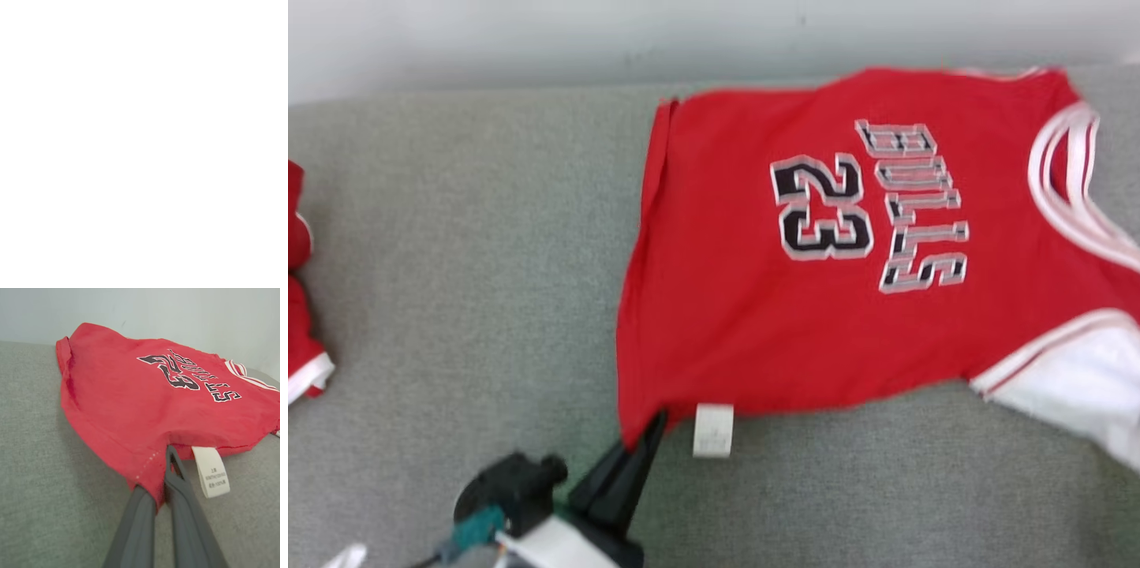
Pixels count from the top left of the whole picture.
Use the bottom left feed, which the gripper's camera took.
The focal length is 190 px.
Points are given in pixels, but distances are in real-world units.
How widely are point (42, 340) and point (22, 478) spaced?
442 millimetres

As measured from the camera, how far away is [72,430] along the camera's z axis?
0.543 ft

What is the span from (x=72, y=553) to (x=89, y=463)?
0.06 metres

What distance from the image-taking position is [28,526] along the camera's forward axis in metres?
0.11

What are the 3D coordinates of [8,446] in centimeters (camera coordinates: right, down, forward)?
(-9.2, 1.3, 14.1)

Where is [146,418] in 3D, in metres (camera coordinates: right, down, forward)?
(0.006, -0.009, 0.180)

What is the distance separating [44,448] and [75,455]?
0.02 metres

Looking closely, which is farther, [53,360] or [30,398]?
[53,360]

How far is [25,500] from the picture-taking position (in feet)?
0.39

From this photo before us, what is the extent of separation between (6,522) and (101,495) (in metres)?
0.05

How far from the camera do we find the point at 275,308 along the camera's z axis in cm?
67.9

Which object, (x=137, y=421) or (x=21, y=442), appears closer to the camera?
(x=21, y=442)

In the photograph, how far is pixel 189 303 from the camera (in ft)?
1.80

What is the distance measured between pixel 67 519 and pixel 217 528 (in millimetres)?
104

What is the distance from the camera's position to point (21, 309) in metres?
0.41

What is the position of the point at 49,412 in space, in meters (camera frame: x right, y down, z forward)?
(-0.079, -0.014, 0.175)

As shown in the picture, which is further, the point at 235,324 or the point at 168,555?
the point at 235,324

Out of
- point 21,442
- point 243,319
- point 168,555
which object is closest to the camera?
point 168,555

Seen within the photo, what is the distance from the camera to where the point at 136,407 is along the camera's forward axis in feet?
0.61

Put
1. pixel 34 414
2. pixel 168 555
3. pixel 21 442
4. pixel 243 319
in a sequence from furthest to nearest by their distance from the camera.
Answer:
pixel 243 319, pixel 34 414, pixel 21 442, pixel 168 555

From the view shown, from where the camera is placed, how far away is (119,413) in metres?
0.18

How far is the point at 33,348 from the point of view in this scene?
0.27 m

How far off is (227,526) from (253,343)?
0.87m
